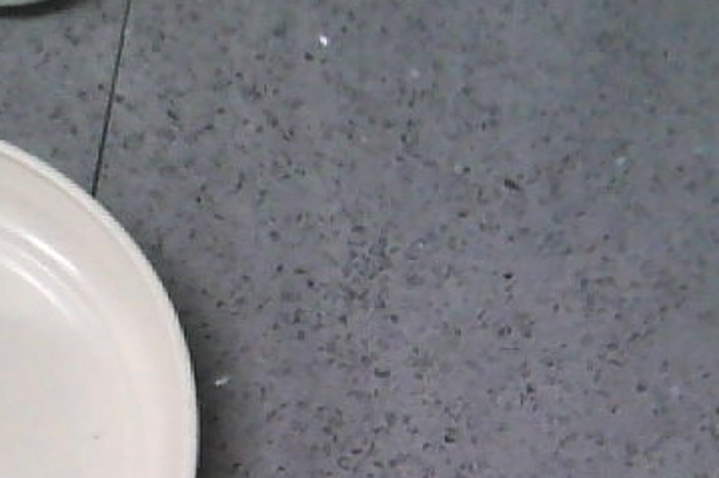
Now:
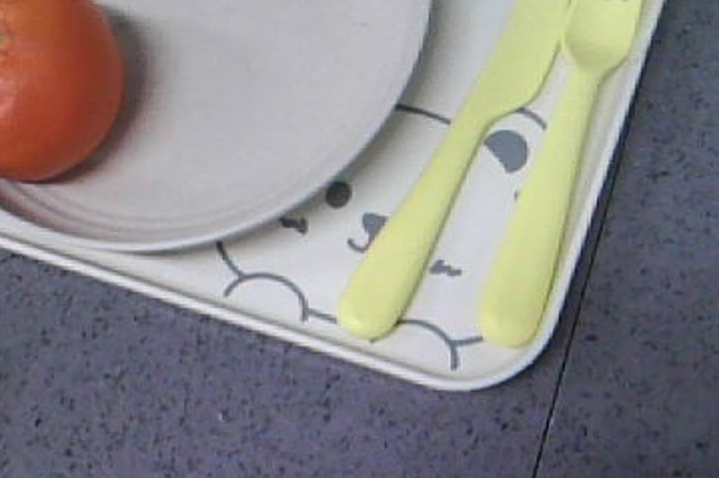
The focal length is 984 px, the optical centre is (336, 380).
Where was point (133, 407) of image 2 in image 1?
out of view
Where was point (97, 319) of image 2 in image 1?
out of view
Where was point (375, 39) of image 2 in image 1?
out of view
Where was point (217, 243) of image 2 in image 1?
out of view
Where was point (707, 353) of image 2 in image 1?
out of view
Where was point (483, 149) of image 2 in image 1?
out of view
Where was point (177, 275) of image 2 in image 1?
out of view
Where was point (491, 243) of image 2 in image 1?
out of view
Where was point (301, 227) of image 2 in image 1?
out of view
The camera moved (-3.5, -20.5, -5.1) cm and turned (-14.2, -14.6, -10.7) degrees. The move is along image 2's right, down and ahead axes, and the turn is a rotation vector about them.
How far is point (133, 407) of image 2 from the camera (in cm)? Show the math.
Match in image 1: out of view, so can't triangulate
Depth: about 35.0 cm
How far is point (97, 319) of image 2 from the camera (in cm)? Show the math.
Match in image 1: out of view, so can't triangulate
Depth: about 35.9 cm
